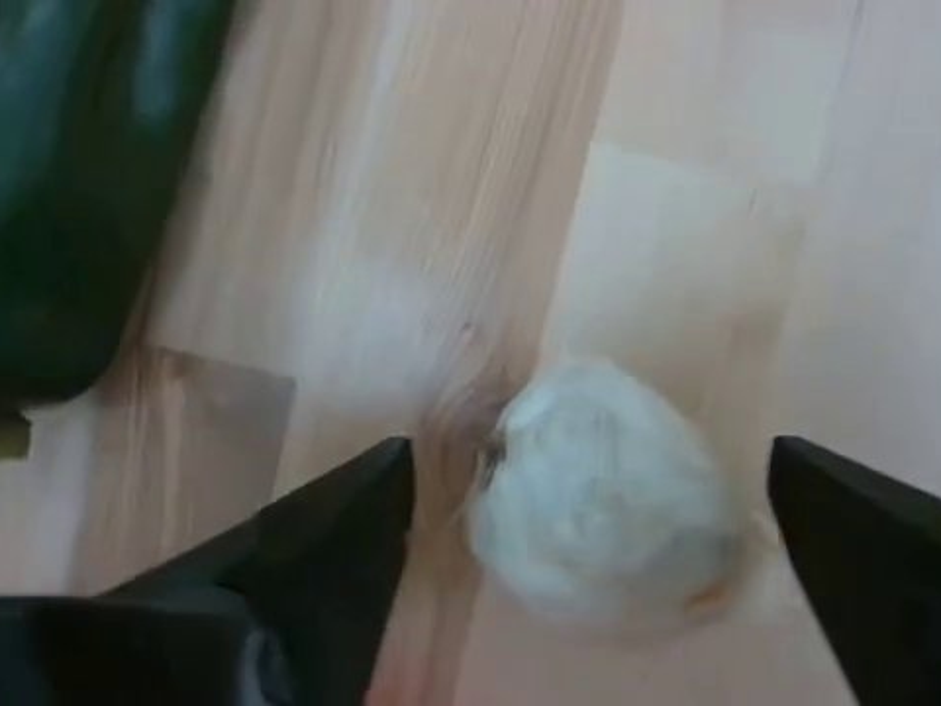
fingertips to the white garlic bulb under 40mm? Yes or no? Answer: yes
